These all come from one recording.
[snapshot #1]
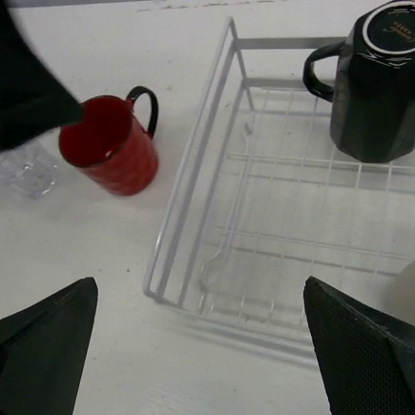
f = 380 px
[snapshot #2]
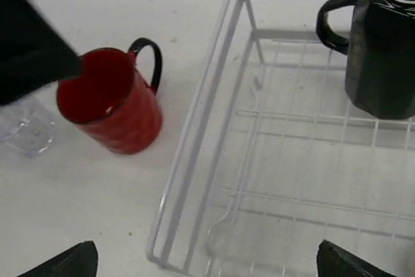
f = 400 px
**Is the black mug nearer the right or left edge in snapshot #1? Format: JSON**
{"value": "right"}

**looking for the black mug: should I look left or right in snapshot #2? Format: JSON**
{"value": "right"}

